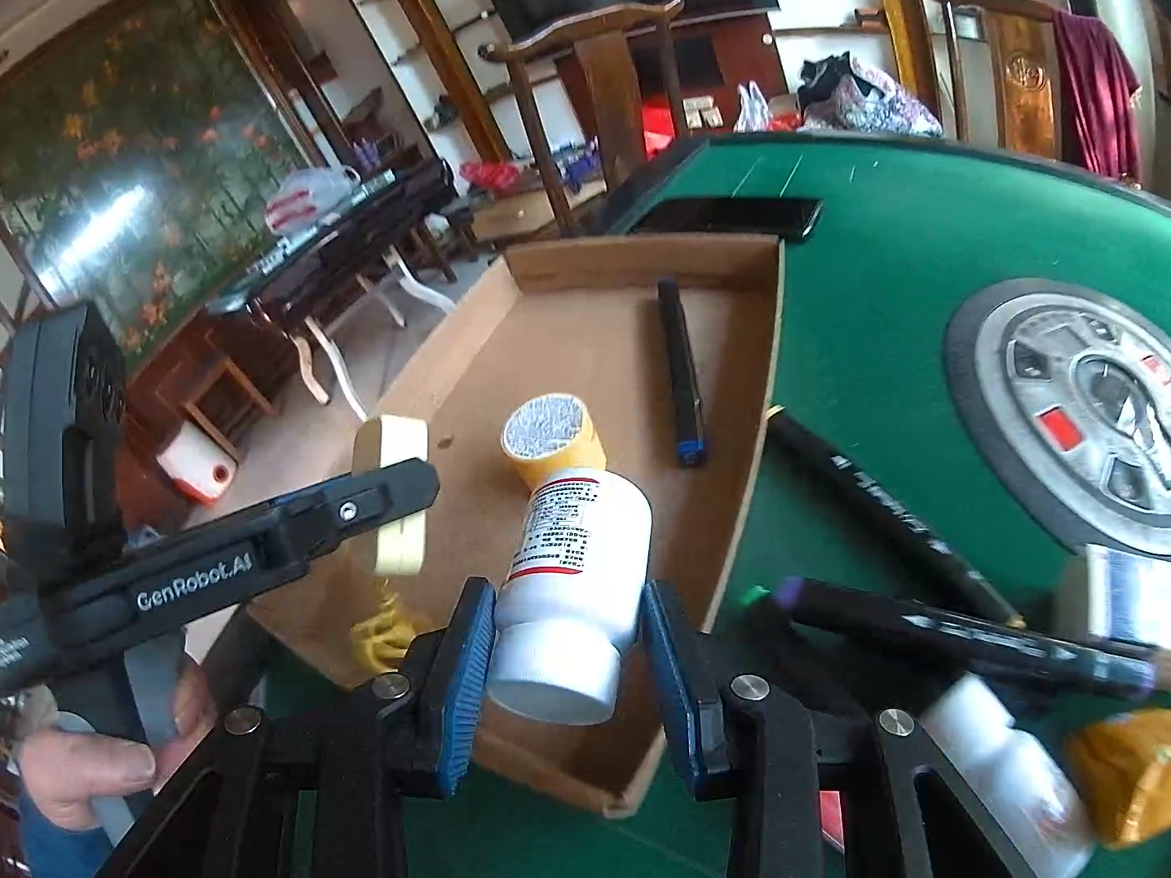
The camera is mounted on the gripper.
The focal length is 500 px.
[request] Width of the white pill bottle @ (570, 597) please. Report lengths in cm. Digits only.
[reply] 2.9
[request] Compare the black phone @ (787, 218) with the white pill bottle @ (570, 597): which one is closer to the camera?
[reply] white pill bottle
